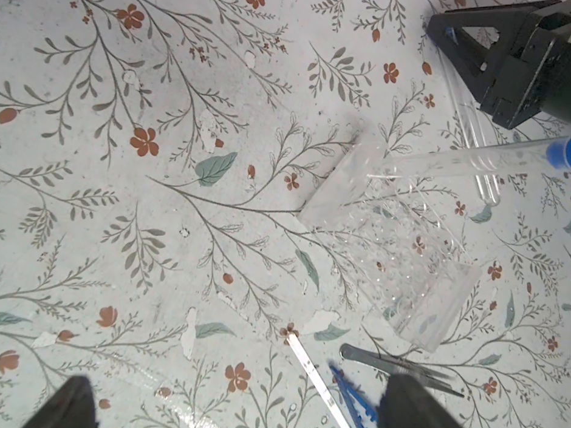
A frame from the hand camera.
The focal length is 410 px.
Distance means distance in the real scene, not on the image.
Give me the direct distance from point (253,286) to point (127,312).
Measured in 3D, the distance from point (253,286) to point (127,312) is 8.5cm.
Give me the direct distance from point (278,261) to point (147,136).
Measured in 3D, the distance from point (278,261) to point (147,136) is 12.4cm.
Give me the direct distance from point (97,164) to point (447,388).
Measured in 3D, the distance from point (97,164) to point (447,388) is 31.7cm.
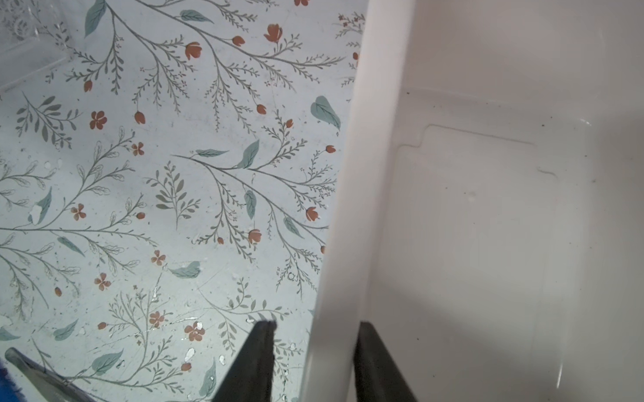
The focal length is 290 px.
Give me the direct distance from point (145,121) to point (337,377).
Measured in 3D, the distance from point (145,121) to point (337,377) is 26.0cm.
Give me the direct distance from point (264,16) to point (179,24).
Measured in 3D, the distance from point (264,16) to point (179,24) is 7.8cm.
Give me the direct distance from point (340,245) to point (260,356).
Measured in 3D, the distance from point (340,245) to point (260,356) is 3.4cm.
